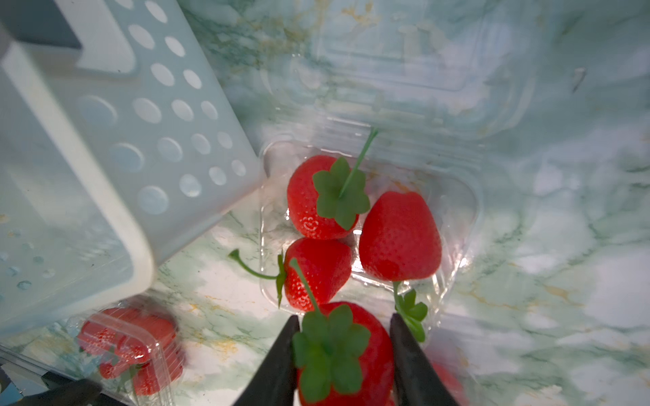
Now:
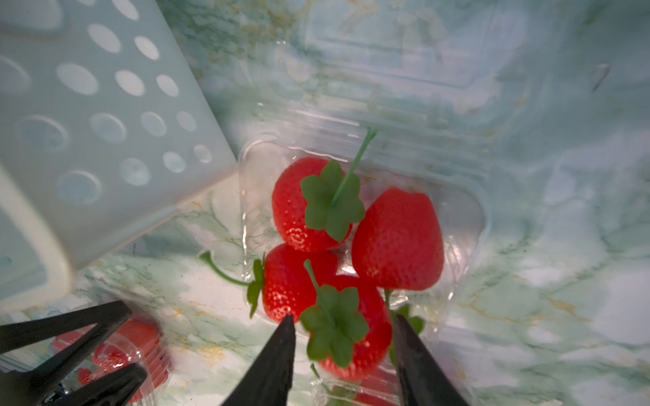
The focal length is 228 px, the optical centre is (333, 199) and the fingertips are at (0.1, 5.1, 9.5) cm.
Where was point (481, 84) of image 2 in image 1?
[472, 88]
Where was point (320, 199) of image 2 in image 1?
[330, 191]
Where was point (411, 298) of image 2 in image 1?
[415, 287]
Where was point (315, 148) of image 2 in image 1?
[326, 145]
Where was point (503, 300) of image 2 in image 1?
[501, 288]
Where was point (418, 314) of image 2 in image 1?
[422, 301]
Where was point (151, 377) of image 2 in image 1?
[168, 370]
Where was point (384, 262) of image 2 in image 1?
[389, 256]
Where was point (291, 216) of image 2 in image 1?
[304, 206]
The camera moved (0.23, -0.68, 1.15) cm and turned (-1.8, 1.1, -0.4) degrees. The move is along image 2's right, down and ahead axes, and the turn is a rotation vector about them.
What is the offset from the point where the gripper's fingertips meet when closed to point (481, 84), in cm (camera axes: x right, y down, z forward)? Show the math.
Match in image 1: (472, 88)
Lens distortion: small
With the camera's turn undone = (472, 88) rotated by (1.8, -1.1, 0.4) degrees = (469, 81)
Shift in x = 469 - 481 = -12 px
Pixels from centre = 469 - 333 = 136 px
Depth = (focal length · move right - pixels from centre · move ahead) / shift = (228 · 0.23 - 136 · 1.15) / (-12) = (52.44 - 156.4) / (-12) = -103.96 / (-12) = 8.7 cm
Right of the camera ≈ 5.6 cm
Down from the camera ≈ -4.1 cm
Offset = (right, down, depth) - fingertips = (5.6, -4.1, 8.7) - (0.1, 5.1, 9.5) = (5.5, -9.2, -0.8) cm
Would the fingertips close on that exact spot? no
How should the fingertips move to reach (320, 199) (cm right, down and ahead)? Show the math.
Match in image 1: (330, 191)
Lens distortion: small
With the camera's turn undone = (330, 191) rotated by (1.8, -1.1, 0.4) degrees = (326, 184)
Shift in y = 184 - 199 = -15 px
Pixels from centre = 184 - 199 = -15 px
Depth = (focal length · move down - pixels from centre · move ahead) / shift = (228 · (-0.68) - (-15) · 1.15) / (-15) = (-155.04 - (-17.25)) / (-15) = -137.79 / (-15) = 9.2 cm
Right of the camera = (x - centre x) · depth / focal length = (320 - 333) · 9.2 / 228 = -0.5 cm
Down from the camera = (y - centre y) · depth / focal length = (199 - 199) · 9.2 / 228 = 0.0 cm
Offset = (right, down, depth) - fingertips = (-0.5, 0.0, 9.2) - (0.1, 5.1, 9.5) = (-0.6, -5.1, -0.3) cm
Would the fingertips close on that exact spot? no
